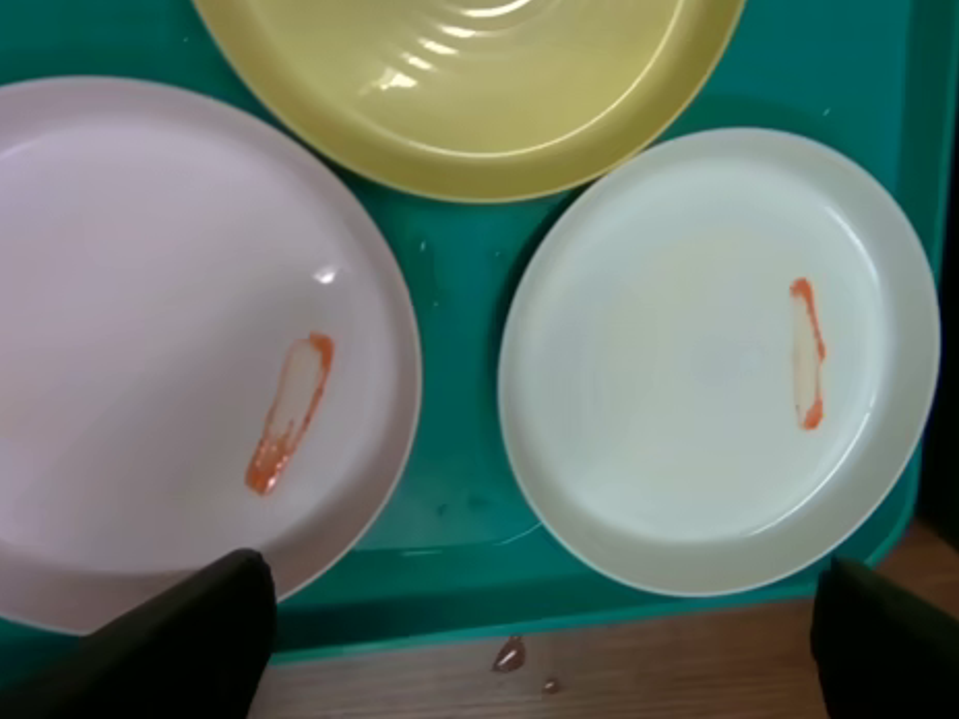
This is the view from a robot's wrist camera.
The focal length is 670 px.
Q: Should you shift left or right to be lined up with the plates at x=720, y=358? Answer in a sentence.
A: Compared with the jaws, the plates at x=720, y=358 is off to the right.
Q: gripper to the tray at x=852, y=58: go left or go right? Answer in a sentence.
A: Relative to the end effector, the tray at x=852, y=58 falls on the right.
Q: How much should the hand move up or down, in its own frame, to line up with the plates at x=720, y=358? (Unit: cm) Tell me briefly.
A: It's 5.4 centimeters down.
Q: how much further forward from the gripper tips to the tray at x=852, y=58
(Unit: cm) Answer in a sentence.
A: Looking down the gripper's axis, the fingertips are behind the tray at x=852, y=58 by 22.5 centimeters.
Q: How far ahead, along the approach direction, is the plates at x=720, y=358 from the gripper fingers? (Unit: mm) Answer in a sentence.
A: To be level with the plates at x=720, y=358, the gripper must still advance 179 millimeters.
